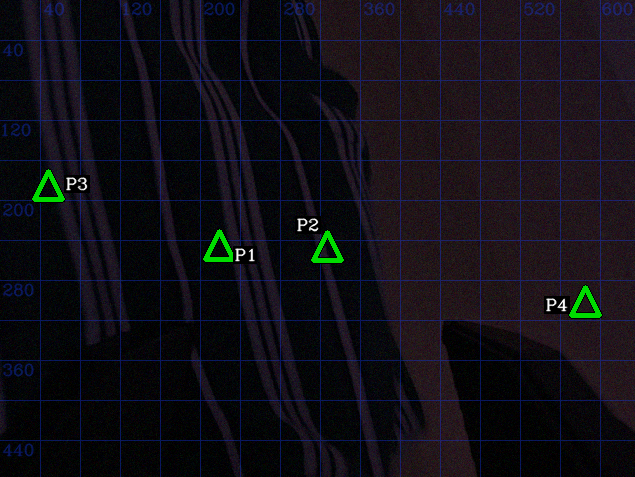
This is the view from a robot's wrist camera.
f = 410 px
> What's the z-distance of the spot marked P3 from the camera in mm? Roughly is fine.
87 mm or so.
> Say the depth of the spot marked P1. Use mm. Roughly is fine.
I'd estimate 107 mm.
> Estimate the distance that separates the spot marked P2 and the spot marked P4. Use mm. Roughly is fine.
About 228 mm.
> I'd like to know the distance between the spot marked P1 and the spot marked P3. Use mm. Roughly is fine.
roughly 38 mm
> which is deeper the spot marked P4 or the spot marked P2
My answer is the spot marked P4.
